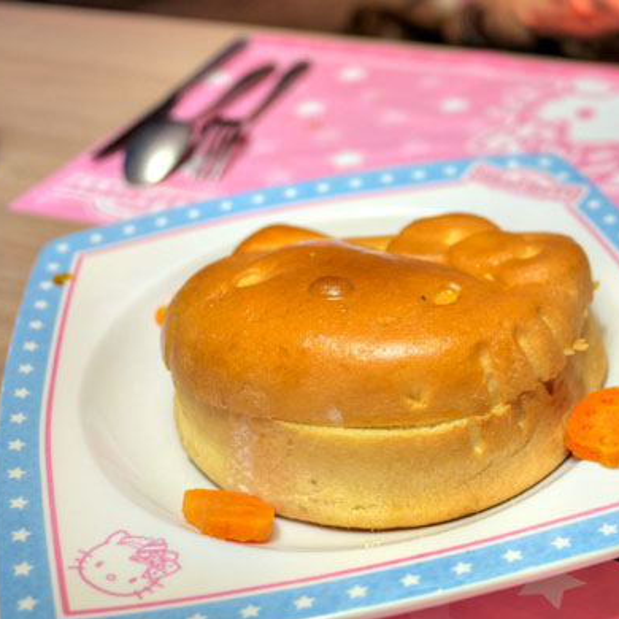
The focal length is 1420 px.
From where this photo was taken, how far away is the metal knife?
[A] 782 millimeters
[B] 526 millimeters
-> A
